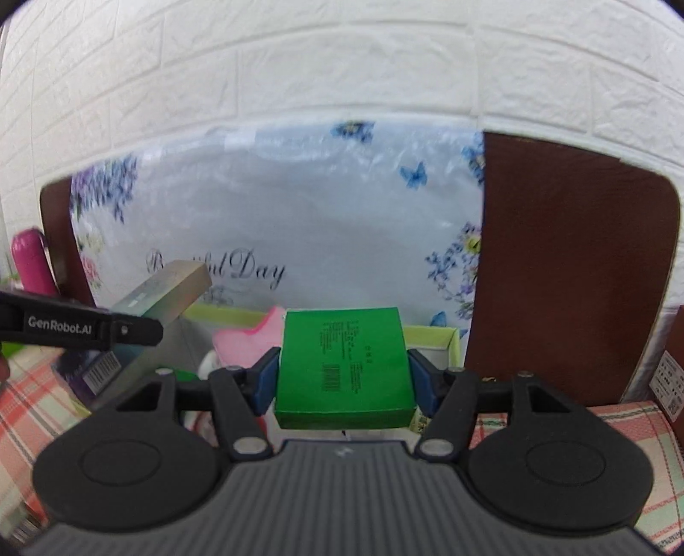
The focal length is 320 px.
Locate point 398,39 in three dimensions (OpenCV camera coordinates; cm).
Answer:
(4.3, -18.6, 19.4)

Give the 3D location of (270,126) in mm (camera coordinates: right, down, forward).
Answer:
(-59, -122, 231)

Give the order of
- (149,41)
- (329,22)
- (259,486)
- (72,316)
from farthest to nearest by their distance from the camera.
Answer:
(149,41)
(329,22)
(72,316)
(259,486)

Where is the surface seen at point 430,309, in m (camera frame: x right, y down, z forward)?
(0.069, 0.025, 0.248)

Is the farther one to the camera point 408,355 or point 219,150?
point 219,150

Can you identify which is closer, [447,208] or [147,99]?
[447,208]

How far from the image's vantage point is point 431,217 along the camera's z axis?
221mm

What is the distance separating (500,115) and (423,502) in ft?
0.824

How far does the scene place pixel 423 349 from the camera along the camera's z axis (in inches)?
9.95

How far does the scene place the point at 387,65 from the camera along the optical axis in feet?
0.674

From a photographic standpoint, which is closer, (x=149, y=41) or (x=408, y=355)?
(x=408, y=355)

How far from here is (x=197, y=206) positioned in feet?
0.860

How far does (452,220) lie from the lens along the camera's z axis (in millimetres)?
219

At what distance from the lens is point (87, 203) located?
29.8 cm

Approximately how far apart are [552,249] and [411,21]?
21.1 cm

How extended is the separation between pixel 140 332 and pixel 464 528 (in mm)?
174

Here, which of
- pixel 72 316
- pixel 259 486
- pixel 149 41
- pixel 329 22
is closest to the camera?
pixel 259 486

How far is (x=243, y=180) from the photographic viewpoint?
243 mm

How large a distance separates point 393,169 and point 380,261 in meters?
0.070

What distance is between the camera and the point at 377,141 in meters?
0.211

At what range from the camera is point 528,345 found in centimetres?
24.0

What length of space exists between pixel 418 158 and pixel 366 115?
0.057 metres

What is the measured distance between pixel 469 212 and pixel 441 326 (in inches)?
3.74
